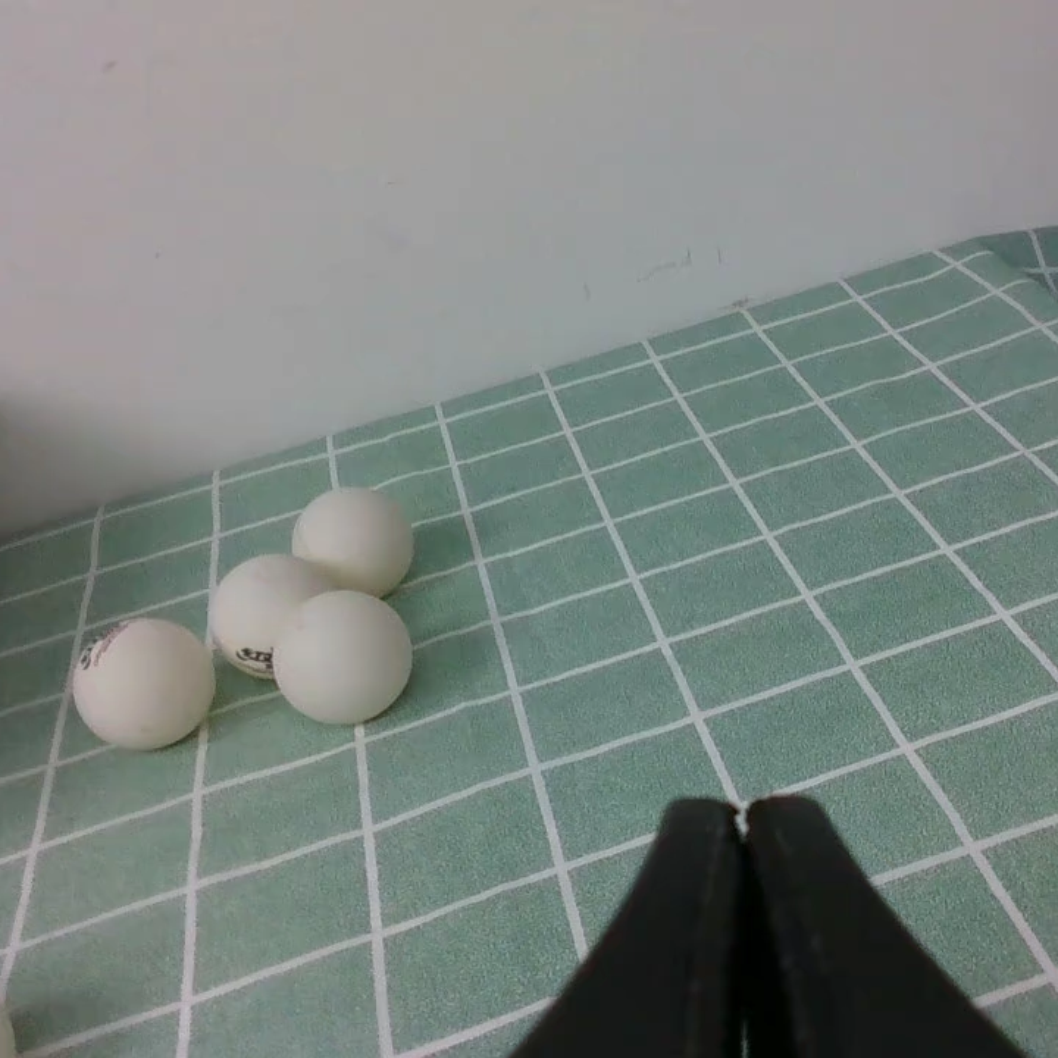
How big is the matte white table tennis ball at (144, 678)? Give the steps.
Physical size: about 3.9 cm
Edges: (144, 619), (144, 748)
Size in the image = 748 - 619 = 129 px
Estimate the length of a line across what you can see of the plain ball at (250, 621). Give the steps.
Physical size: about 3.7 cm
Edges: (226, 657), (294, 557)
Size in the image = sqrt((294 - 226)^2 + (657 - 557)^2) = 121 px
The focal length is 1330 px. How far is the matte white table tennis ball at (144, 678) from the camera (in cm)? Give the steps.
Distance = focal length * physical size / size in the image = 1330 * 3.9 / 129 = 40.2 cm
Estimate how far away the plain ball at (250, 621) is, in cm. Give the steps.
Distance = focal length * physical size / size in the image = 1330 * 3.7 / 121 = 40.7 cm
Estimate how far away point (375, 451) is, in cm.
56.7
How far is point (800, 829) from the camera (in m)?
0.107
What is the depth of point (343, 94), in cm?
52.3
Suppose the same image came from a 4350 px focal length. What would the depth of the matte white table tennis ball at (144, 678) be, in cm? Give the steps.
Distance = focal length * physical size / size in the image = 4350 * 3.9 / 129 = 131.5 cm
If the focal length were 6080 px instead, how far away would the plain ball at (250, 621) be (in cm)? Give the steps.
Distance = focal length * physical size / size in the image = 6080 * 3.7 / 121 = 185.9 cm
